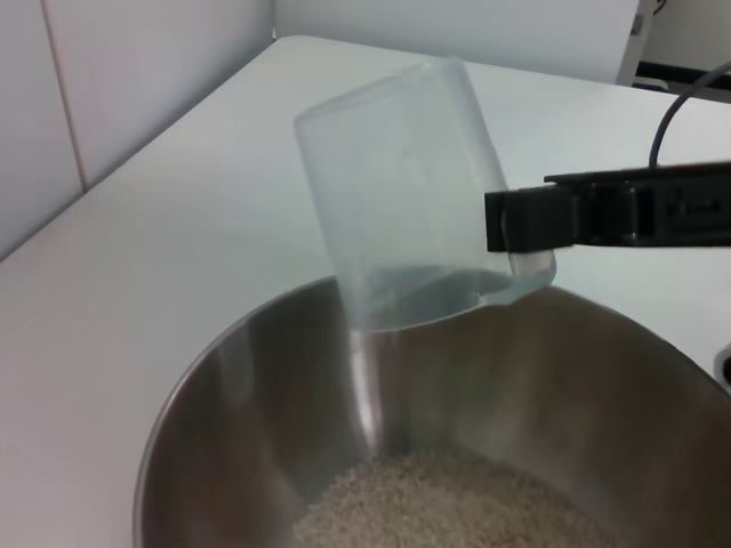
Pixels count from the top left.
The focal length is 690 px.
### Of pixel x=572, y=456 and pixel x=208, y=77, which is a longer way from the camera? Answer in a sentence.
Pixel x=208, y=77 is further.

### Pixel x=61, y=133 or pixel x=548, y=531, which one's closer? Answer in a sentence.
Pixel x=548, y=531 is closer to the camera.

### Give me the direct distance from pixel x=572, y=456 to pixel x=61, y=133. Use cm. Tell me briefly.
38.6cm or so.

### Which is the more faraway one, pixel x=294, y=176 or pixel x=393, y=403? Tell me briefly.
Farther: pixel x=294, y=176

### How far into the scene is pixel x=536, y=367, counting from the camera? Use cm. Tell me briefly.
Estimated at 32.5cm.

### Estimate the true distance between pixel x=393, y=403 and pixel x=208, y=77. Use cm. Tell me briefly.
About 44.8cm.

